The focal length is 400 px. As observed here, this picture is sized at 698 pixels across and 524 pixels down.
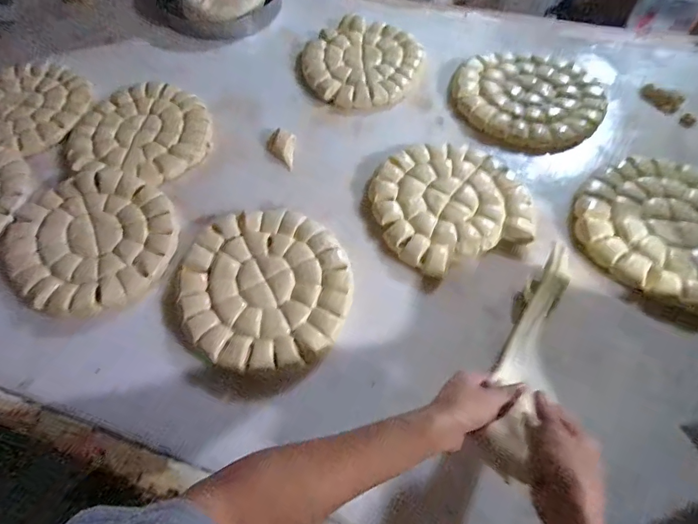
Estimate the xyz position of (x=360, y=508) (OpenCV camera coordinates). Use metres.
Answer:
(0.012, 0.302, 0.500)

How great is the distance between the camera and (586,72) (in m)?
0.90

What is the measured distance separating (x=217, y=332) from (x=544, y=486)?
426mm

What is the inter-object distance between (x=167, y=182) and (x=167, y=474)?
467mm

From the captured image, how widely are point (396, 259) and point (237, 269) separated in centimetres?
25.6

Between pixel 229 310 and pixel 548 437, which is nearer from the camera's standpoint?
pixel 548 437

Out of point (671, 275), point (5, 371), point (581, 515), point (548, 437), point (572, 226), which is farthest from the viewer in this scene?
point (572, 226)

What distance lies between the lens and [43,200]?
2.082 feet

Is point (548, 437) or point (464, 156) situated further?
point (464, 156)

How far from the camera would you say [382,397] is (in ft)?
1.88

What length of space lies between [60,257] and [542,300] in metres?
0.73

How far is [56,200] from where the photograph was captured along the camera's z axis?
0.65 metres

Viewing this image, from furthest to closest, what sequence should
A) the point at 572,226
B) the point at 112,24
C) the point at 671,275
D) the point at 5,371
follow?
1. the point at 112,24
2. the point at 572,226
3. the point at 671,275
4. the point at 5,371

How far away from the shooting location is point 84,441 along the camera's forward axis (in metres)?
0.50

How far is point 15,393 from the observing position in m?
0.53

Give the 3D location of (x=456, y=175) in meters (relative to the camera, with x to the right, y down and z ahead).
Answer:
(0.188, -0.156, 0.732)

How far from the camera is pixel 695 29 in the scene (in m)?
1.99

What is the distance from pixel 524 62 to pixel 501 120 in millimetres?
188

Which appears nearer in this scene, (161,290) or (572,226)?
(161,290)

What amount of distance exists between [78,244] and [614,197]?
914 millimetres

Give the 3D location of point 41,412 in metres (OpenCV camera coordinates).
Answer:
(-0.420, 0.204, 0.513)

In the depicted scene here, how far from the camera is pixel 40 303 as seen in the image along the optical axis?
0.57 metres

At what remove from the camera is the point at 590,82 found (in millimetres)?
879
